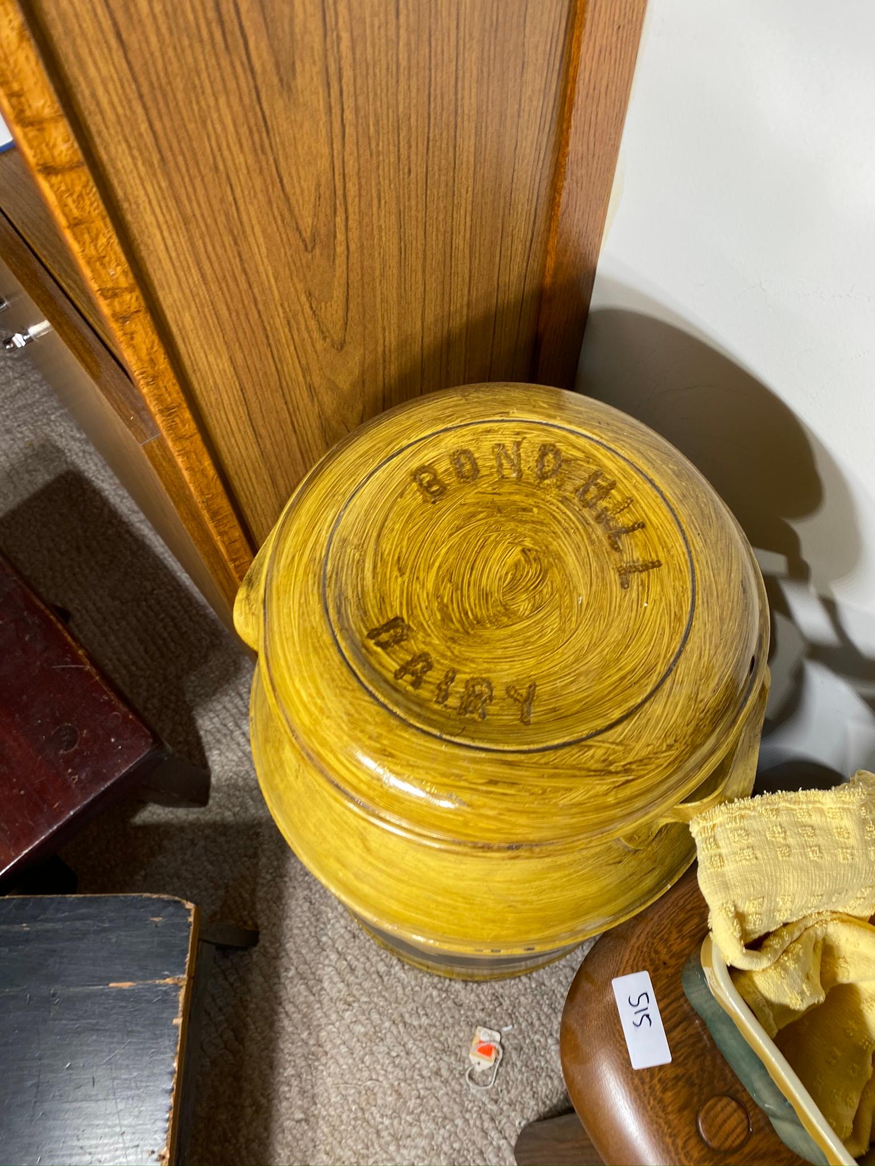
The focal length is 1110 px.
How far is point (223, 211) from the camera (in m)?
0.648
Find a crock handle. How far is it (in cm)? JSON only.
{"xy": [730, 764], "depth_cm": 67.5}
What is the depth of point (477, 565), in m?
0.663
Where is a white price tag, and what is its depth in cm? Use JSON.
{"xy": [641, 1021], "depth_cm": 73.7}
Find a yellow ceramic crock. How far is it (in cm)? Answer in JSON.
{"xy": [501, 673], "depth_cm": 62.9}
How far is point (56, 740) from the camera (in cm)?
89.2
